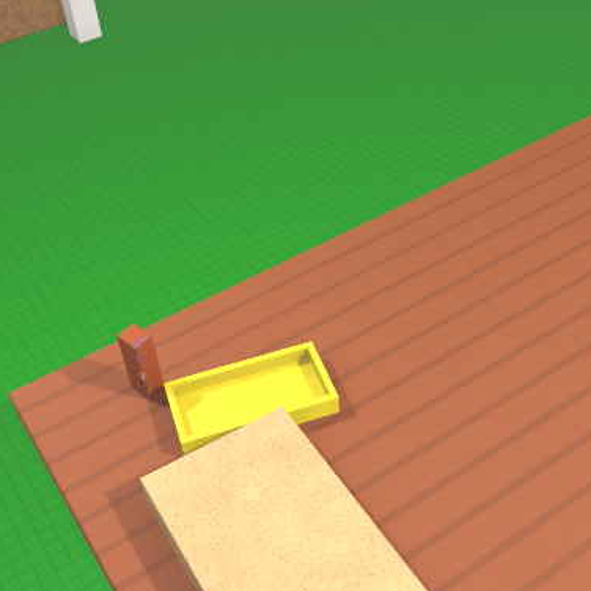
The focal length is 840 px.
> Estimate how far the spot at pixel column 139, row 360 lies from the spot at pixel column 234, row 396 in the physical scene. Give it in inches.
4
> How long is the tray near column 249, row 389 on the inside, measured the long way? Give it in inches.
5
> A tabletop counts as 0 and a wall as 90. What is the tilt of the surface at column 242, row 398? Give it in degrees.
0
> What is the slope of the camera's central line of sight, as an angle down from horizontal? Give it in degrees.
43
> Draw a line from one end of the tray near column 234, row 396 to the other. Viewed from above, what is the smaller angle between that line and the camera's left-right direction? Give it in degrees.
19
